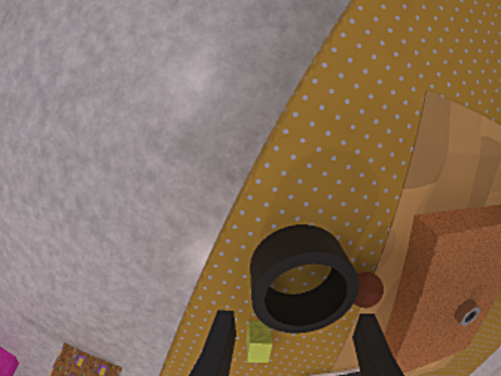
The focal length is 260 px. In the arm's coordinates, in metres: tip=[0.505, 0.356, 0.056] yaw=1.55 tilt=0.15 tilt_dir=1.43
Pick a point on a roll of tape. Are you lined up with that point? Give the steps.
Roll of tape: at (311, 302)
Spot straight below the gripper: (272, 220)
Error right in the image ≈ 0.042 m
Error up in the image ≈ -0.090 m
Image right, in the arm's axes = (cos(yaw), sin(yaw)) = (cos(1.55), sin(1.55)) = (0.021, 1.000)
Image up, in the arm's axes = (-sin(yaw), cos(yaw)) = (-1.000, 0.021)
Move = error right × image right + error up × image up = 0.042 × (0.021, 1.000) + (-0.090) × (-1.000, 0.021) = (0.091, 0.040) m
New position = tip + move = (0.505, 0.356) + (0.091, 0.040) = (0.596, 0.396) m
Distance to move = √(0.091² + 0.040²) = 0.099 m
Lined up (within 0.02 m)? 0.099 ≥ 0.02, so no
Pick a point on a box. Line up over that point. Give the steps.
Box: at (449, 278)
Spot straight below the gripper: (272, 220)
Error right in the image ≈ 0.193 m
Error up in the image ≈ -0.052 m
Image right, in the arm's axes = (cos(yaw), sin(yaw)) = (cos(1.55), sin(1.55)) = (0.021, 1.000)
Image up, in the arm's axes = (-sin(yaw), cos(yaw)) = (-1.000, 0.021)
Move = error right × image right + error up × image up = 0.193 × (0.021, 1.000) + (-0.052) × (-1.000, 0.021) = (0.056, 0.192) m
New position = tip + move = (0.505, 0.356) + (0.056, 0.192) = (0.561, 0.548) m
Distance to move = √(0.056² + 0.192²) = 0.200 m
Lined up before the move (within 0.02 m)? 0.200 ≥ 0.02, so no
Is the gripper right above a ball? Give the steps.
Ball: at (369, 290)
Spot straight below the gripper: (272, 220)
Error right in the image ≈ 0.096 m
Error up in the image ≈ -0.063 m
Image right, in the arm's axes = (cos(yaw), sin(yaw)) = (cos(1.55), sin(1.55)) = (0.021, 1.000)
Image up, in the arm's axes = (-sin(yaw), cos(yaw)) = (-1.000, 0.021)
Move = error right × image right + error up × image up = 0.096 × (0.021, 1.000) + (-0.063) × (-1.000, 0.021) = (0.065, 0.095) m
New position = tip + move = (0.505, 0.356) + (0.065, 0.095) = (0.570, 0.451) m
Distance to move = √(0.065² + 0.095²) = 0.115 m
Lined up (within 0.02 m)? 0.115 ≥ 0.02, so no
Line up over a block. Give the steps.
Block: at (257, 342)
Spot straight below the gripper: (272, 220)
Error right in the image ≈ -0.017 m
Error up in the image ≈ -0.134 m
Image right, in the arm's axes = (cos(yaw), sin(yaw)) = (cos(1.55), sin(1.55)) = (0.021, 1.000)
Image up, in the arm's axes = (-sin(yaw), cos(yaw)) = (-1.000, 0.021)
Move = error right × image right + error up × image up = -0.017 × (0.021, 1.000) + (-0.134) × (-1.000, 0.021) = (0.134, -0.020) m
New position = tip + move = (0.505, 0.356) + (0.134, -0.020) = (0.639, 0.336) m
Distance to move = √(0.134² + (-0.020)²) = 0.135 m
Lined up before the move (within 0.02 m)? 0.135 ≥ 0.02, so no
